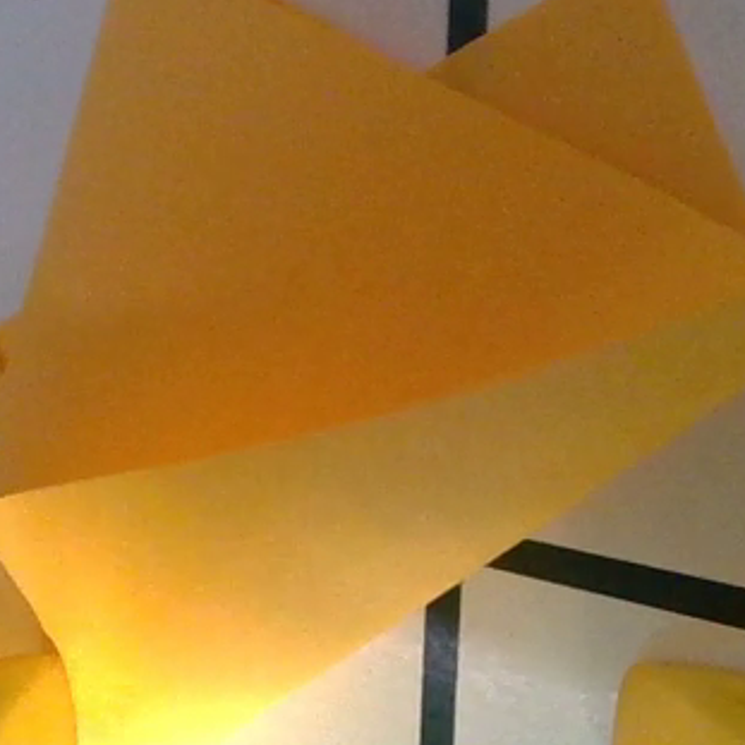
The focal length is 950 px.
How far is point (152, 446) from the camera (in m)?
0.097
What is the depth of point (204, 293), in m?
0.095
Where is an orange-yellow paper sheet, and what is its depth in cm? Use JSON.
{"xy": [360, 310], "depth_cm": 8.7}
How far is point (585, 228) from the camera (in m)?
0.079
